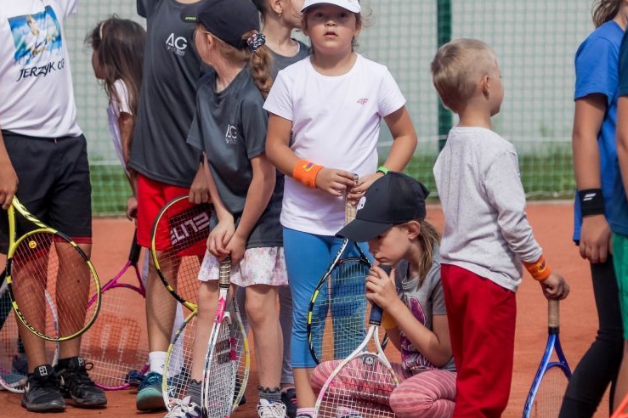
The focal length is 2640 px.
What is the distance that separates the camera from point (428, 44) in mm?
25685

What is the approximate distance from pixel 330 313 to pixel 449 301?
1.36 m

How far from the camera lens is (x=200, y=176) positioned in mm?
10339

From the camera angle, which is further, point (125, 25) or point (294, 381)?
point (125, 25)

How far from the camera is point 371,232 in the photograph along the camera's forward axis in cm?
844

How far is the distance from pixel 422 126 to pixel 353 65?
607 inches

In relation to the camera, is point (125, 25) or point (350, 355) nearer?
point (350, 355)

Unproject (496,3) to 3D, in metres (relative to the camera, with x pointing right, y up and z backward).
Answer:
(1.79, 2.01, -25.84)

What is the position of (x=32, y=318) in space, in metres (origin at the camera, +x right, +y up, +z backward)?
(-1.14, -0.44, -10.76)

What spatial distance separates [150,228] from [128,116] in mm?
1149

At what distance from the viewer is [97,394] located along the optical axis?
35.9 ft

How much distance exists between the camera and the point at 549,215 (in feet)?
68.6

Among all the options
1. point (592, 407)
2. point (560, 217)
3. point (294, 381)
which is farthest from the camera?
point (560, 217)

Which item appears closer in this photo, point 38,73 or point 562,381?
point 562,381

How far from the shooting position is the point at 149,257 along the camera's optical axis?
10.9 meters

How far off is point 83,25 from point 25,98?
14.2m

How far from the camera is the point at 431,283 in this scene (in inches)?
341

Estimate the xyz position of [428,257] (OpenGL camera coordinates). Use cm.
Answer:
(38, -16, -872)

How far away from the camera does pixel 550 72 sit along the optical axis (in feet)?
84.8

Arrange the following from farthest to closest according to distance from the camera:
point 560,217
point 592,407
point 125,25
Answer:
1. point 560,217
2. point 125,25
3. point 592,407

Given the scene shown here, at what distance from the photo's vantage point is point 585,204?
304 inches

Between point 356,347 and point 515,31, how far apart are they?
54.7 feet

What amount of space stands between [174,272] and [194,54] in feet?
2.95
